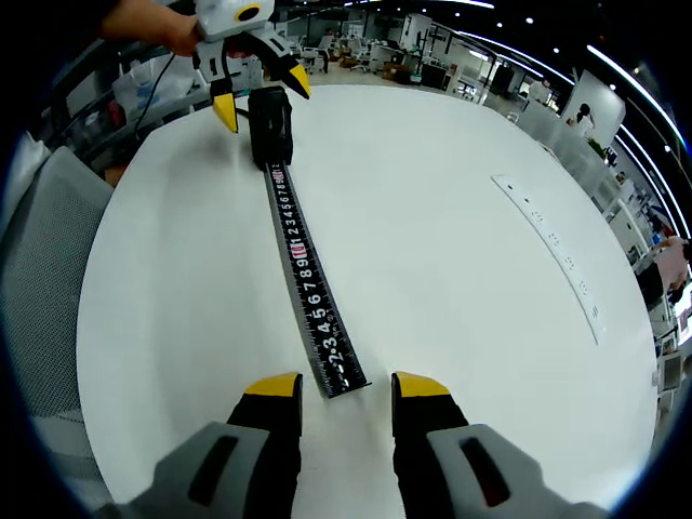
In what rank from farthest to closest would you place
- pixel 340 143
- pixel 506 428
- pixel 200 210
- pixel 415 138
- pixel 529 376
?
pixel 415 138, pixel 340 143, pixel 200 210, pixel 529 376, pixel 506 428

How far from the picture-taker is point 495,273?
187mm

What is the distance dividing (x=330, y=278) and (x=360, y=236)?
1.87 inches

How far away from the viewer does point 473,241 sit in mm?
203

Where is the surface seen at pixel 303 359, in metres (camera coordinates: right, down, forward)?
(-0.029, 0.058, 0.134)

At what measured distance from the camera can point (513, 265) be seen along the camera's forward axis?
19.5 cm

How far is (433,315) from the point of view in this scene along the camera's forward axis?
16.0 centimetres

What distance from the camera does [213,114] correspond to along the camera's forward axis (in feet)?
1.082

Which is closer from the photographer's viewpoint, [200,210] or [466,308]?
[466,308]

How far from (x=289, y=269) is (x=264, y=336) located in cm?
5.0

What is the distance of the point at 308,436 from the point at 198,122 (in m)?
0.512

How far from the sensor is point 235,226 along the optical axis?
0.598 ft

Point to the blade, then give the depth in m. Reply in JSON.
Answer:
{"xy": [308, 281], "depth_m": 0.148}

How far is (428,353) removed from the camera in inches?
5.67

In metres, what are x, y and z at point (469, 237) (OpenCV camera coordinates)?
(0.120, -0.030, 0.206)

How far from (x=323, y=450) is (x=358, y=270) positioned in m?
0.129

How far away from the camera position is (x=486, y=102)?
137.25 inches

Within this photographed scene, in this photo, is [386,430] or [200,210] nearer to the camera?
[386,430]
